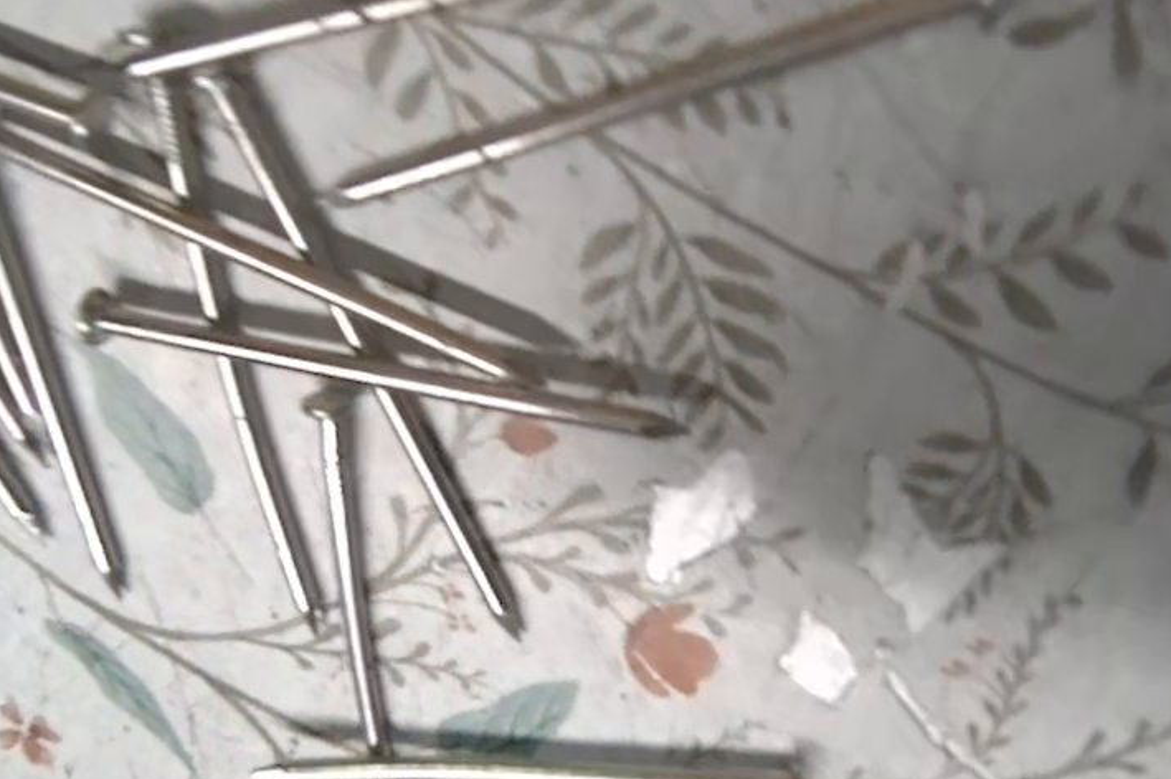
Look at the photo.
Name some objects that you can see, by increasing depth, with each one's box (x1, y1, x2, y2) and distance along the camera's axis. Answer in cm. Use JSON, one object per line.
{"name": "silver metal nail", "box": [144, 79, 322, 629], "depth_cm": 12.9}
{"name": "silver metal nail", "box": [193, 66, 524, 637], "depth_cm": 12.9}

